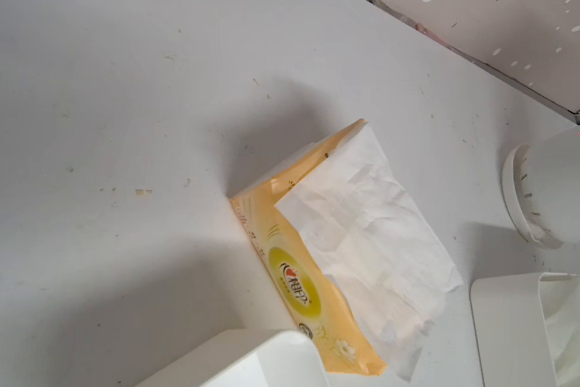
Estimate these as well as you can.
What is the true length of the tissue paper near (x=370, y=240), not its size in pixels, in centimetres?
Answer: Somewhere around 11.6 cm.
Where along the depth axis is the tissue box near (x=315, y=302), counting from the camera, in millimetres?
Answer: The depth is 236 mm.
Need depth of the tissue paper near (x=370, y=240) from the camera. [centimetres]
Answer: About 24.0 cm.
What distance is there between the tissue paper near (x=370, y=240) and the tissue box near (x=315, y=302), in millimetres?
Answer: Close to 48 mm.
